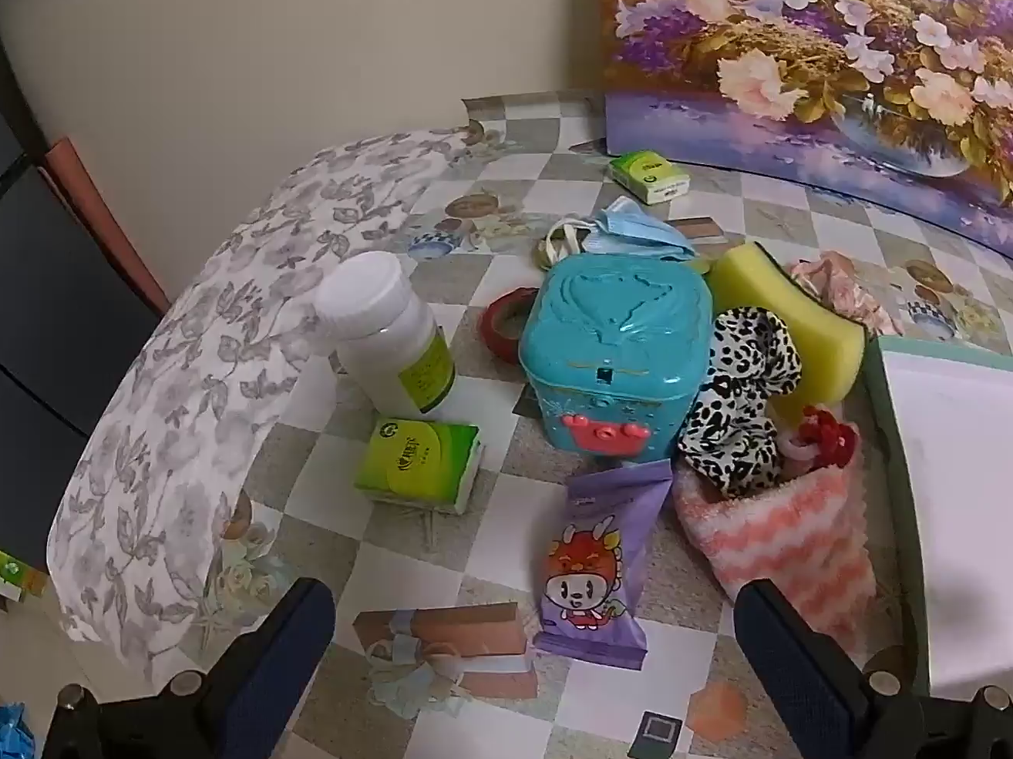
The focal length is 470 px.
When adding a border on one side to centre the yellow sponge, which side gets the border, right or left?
right
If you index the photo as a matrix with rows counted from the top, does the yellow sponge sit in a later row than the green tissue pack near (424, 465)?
no
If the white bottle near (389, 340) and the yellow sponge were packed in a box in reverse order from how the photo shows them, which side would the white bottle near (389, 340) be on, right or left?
right
